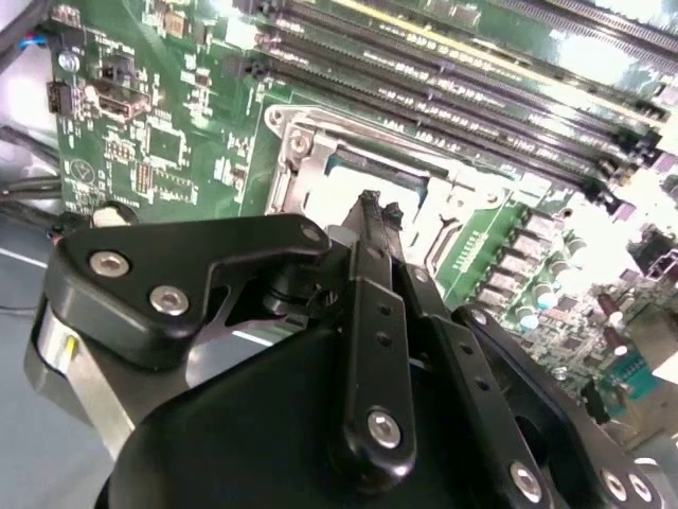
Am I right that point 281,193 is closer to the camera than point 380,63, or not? no
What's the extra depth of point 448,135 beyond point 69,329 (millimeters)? 89 mm
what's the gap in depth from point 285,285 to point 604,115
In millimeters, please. 40 mm
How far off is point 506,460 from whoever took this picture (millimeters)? 66 mm
